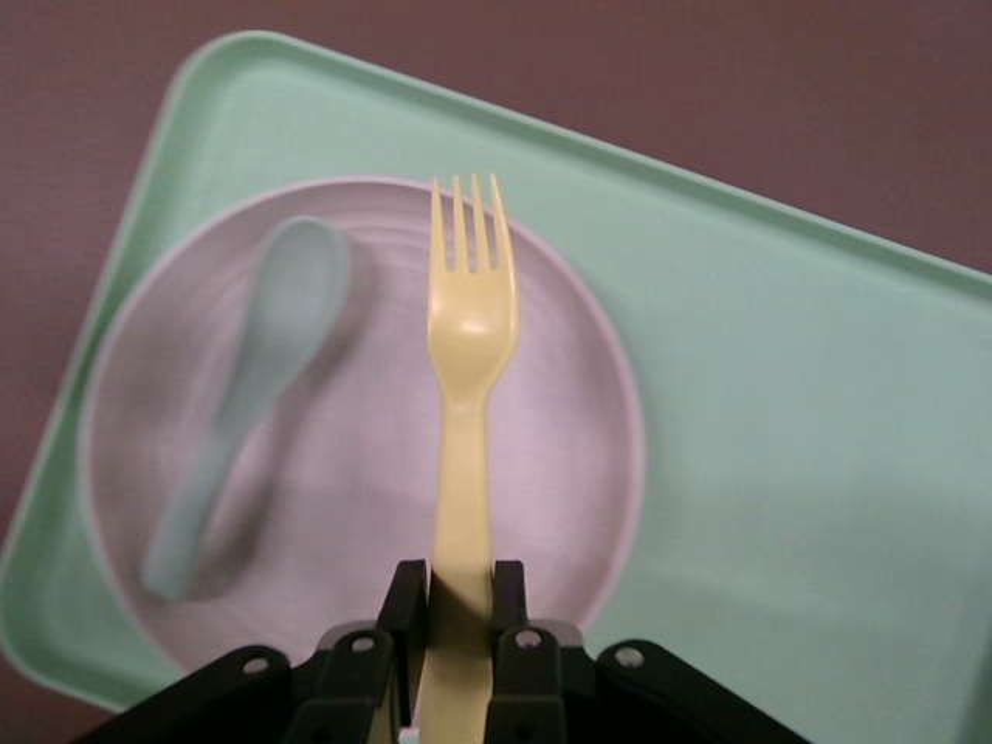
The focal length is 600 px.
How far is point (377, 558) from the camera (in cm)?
22.9
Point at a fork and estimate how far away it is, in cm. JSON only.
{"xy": [473, 316], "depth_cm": 16.9}
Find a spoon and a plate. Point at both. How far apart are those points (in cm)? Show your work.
Spoon: at (298, 295), depth ≈ 22.1 cm
Plate: at (326, 502), depth ≈ 23.1 cm
Difference across the image ≈ 7.9 cm
Depth difference = 23.1 − 22.1 = 1.0 cm
Total distance = √(difference across the image² + depth difference²) = √(7.9² + 1.0²) = 8.0 cm
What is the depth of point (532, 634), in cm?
11.8
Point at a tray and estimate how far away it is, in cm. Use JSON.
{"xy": [811, 355], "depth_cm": 23.2}
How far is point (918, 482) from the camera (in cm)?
22.9
